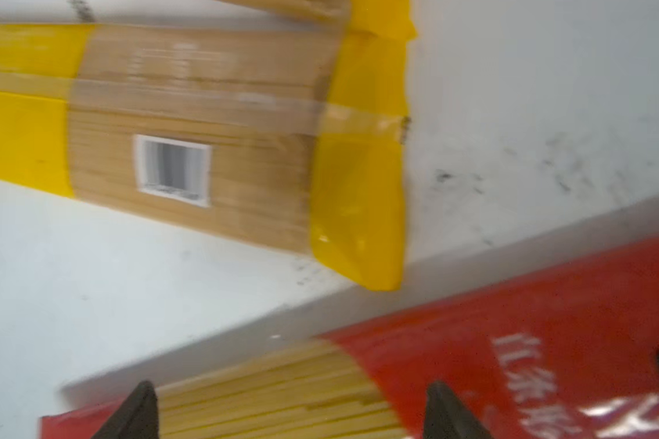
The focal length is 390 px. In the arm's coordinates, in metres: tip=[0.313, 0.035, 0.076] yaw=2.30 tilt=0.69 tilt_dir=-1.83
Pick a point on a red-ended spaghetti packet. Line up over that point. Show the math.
Red-ended spaghetti packet: pixel (652, 367)
Spot straight below the gripper: (342, 343)
Error right in the picture ≈ 0.084 m
Error up in the picture ≈ 0.004 m
Picture right, in the arm's axes = (cos(yaw), sin(yaw)) = (cos(2.30), sin(2.30)) = (-0.666, 0.746)
Picture up, in the arm's axes = (-sin(yaw), cos(yaw)) = (-0.746, -0.666)
Move = error right * picture right + error up * picture up = 0.084 * (-0.666, 0.746) + 0.004 * (-0.746, -0.666) = (-0.059, 0.060) m
New position = tip + move = (0.313, 0.035) + (-0.059, 0.060) = (0.254, 0.095) m
Distance to move = sqrt((-0.059)^2 + 0.060^2) = 0.084 m
Lined up to begin with (within 0.02 m)? 0.084 >= 0.02, so no
